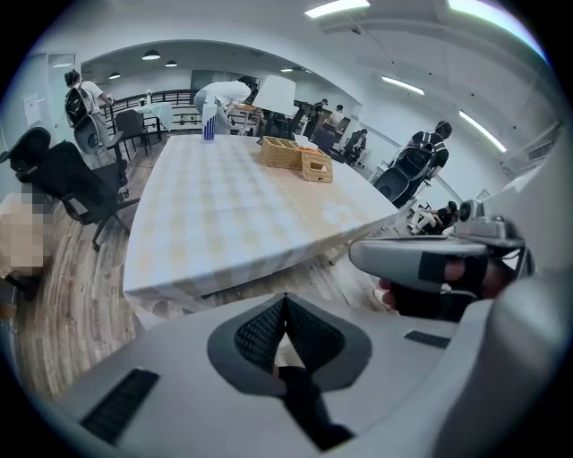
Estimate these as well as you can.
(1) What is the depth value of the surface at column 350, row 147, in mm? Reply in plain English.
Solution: In camera coordinates, the surface at column 350, row 147 has a depth of 3767 mm.
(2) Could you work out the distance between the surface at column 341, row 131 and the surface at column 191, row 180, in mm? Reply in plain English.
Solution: The surface at column 341, row 131 and the surface at column 191, row 180 are 5993 mm apart.
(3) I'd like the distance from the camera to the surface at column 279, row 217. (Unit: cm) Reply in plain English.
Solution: The z-distance from the camera to the surface at column 279, row 217 is 34.8 cm.
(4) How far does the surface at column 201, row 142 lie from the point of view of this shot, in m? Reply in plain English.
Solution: The distance from the camera to the surface at column 201, row 142 is 0.533 m.
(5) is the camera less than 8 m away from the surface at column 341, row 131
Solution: Yes
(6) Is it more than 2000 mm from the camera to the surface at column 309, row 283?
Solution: No
